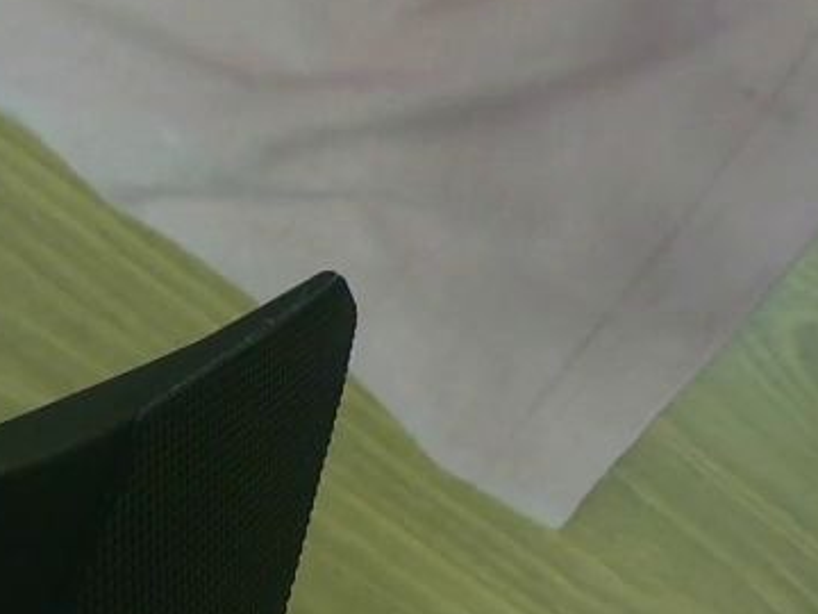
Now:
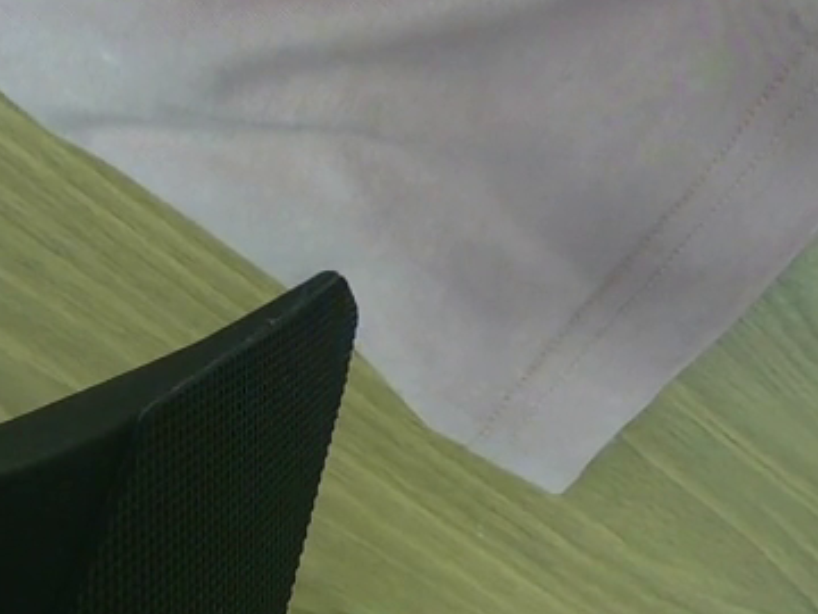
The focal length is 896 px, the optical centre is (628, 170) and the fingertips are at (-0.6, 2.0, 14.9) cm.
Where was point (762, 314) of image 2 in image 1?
[735, 353]
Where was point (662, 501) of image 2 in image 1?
[652, 535]
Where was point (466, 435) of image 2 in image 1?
[474, 474]
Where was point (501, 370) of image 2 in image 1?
[505, 411]
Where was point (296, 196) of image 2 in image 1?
[325, 255]
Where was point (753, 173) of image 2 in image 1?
[722, 225]
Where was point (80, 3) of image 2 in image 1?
[146, 92]
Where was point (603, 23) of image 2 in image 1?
[590, 100]
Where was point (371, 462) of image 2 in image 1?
[383, 507]
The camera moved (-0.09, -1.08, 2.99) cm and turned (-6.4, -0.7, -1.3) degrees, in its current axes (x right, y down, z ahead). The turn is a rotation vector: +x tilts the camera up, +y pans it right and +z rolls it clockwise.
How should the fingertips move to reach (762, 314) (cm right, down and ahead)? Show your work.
Same point in image 1: (735, 353)
Lens distortion: small
Corrected for the turn = (735, 353) rotated by (6.4, 0.7, 1.3) degrees = (741, 253)
Shift in y = 253 - 314 = -61 px
Pixels from centre = 253 - 170 = 83 px
Depth = (focal length * move down - pixels from centre * move ahead) / shift = (896 * (-1.08) - 83 * 2.99) / (-61) = (-967.68 - 248.17) / (-61) = -1215.85 / (-61) = 19.9 cm
Right of the camera = (x - centre x) * depth / focal length = (762 - 628) * 19.9 / 896 = 3.0 cm
Down from the camera = (y - centre y) * depth / focal length = (314 - 170) * 19.9 / 896 = 3.2 cm
From the fingertips = (right, down, depth) - fingertips = (3.0, 3.2, 19.9) - (-0.6, 2.0, 14.9) = (3.6, 1.2, 5.0) cm
Between the fingers? no
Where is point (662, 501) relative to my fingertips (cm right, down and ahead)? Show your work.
Same point in image 1: (652, 535)
Lens distortion: small
Corrected for the turn = (652, 535) rotated by (6.4, 0.7, 1.3) degrees = (655, 424)
Shift in y = 424 - 501 = -77 px
Pixels from centre = 424 - 170 = 254 px
Depth = (focal length * move down - pixels from centre * move ahead) / shift = (896 * (-1.08) - 254 * 2.99) / (-77) = (-967.68 - 759.46) / (-77) = -1727.14 / (-77) = 22.4 cm
Right of the camera = (x - centre x) * depth / focal length = (662 - 628) * 22.4 / 896 = 0.8 cm
Down from the camera = (y - centre y) * depth / focal length = (501 - 170) * 22.4 / 896 = 8.3 cm
From the fingertips = (right, down, depth) - fingertips = (0.8, 8.3, 22.4) - (-0.6, 2.0, 14.9) = (1.4, 6.3, 7.5) cm
Between the fingers? no
